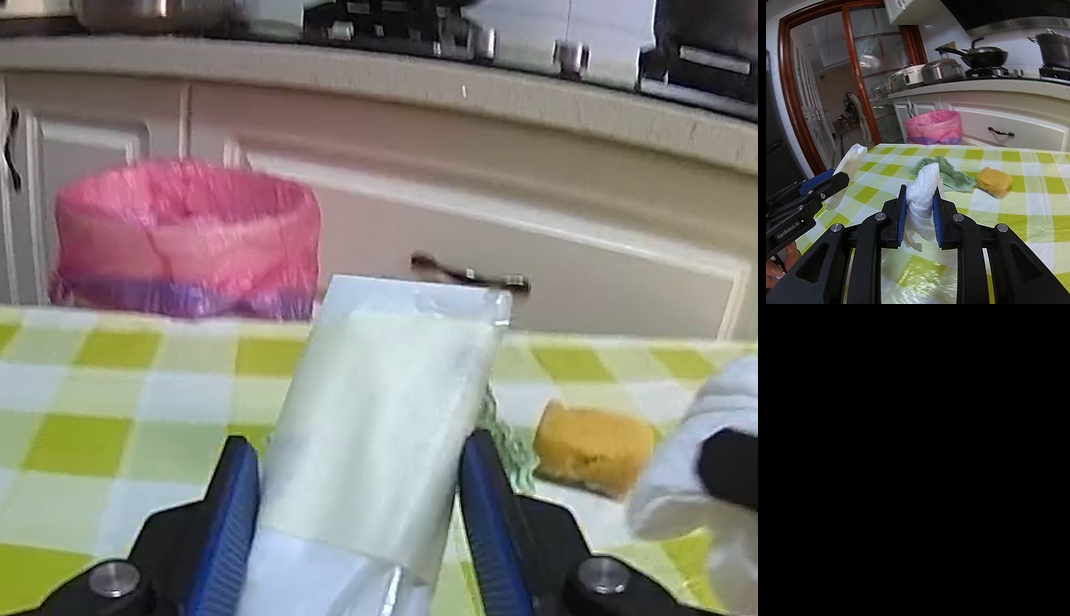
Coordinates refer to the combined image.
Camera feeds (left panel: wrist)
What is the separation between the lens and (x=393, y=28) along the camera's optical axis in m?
0.835

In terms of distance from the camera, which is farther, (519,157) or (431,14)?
(431,14)

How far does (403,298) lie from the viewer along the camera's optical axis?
0.141 meters

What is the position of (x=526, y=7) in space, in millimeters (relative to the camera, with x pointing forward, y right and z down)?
(1081, 268, -535)

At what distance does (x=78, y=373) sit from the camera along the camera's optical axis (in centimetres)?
40.3

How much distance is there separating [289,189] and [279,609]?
1.851 ft

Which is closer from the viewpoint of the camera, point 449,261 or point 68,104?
point 449,261

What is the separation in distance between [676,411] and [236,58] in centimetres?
55.8

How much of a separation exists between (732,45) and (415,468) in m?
0.783

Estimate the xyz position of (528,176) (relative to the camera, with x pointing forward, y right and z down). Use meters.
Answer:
(0.626, 0.145, -0.128)

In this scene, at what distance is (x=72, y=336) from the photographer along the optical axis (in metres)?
0.450

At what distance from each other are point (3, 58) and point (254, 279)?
0.647 meters

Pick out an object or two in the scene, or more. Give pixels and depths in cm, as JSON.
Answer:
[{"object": "sponge", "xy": [592, 443], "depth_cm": 34.6}, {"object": "tissue", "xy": [750, 400], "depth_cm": 15.8}, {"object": "white plastic package", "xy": [379, 434], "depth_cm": 12.0}, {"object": "pink bag", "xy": [186, 242], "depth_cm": 48.4}]

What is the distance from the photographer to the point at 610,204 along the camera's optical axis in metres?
0.605

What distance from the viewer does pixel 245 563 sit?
108 millimetres

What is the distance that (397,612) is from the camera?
0.106m

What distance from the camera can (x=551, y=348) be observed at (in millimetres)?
518

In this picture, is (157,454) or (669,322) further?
(669,322)
